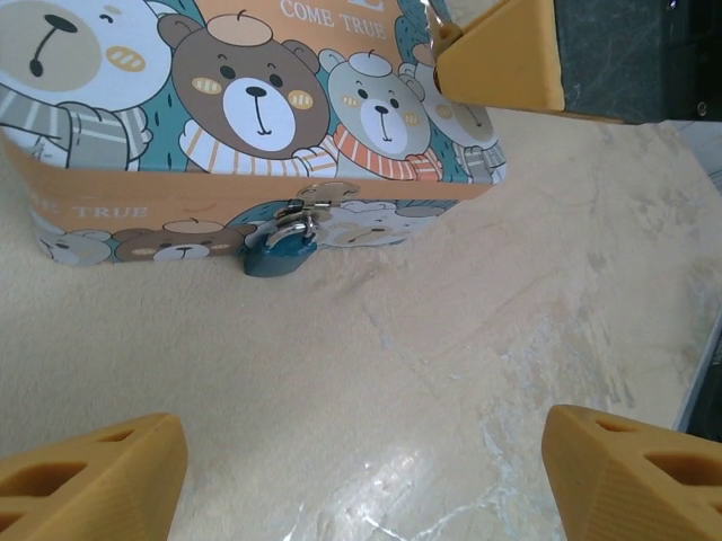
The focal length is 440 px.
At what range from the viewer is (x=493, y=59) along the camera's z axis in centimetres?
13.4

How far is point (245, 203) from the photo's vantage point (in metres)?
0.14

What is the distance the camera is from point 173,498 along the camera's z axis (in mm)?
89

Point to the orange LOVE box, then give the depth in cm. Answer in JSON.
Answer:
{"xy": [260, 102], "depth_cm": 13.5}

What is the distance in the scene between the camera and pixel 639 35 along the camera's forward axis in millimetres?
127

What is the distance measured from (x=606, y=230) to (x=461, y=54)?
281 millimetres

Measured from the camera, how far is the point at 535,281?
0.29m

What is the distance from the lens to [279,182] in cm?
13.4

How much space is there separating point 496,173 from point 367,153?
0.07 m

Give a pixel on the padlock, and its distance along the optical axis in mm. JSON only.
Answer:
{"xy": [280, 250], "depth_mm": 177}

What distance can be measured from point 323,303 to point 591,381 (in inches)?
7.61

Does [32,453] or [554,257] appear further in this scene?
[554,257]

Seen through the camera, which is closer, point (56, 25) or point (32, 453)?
point (32, 453)

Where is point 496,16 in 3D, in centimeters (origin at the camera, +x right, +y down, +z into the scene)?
(4.2, -7.5, 12.9)

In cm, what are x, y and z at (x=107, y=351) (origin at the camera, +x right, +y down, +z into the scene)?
(-8.9, 3.0, 15.6)

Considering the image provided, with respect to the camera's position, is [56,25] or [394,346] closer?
[56,25]

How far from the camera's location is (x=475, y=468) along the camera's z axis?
0.21 m

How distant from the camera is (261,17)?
147mm

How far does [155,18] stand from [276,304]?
0.373ft
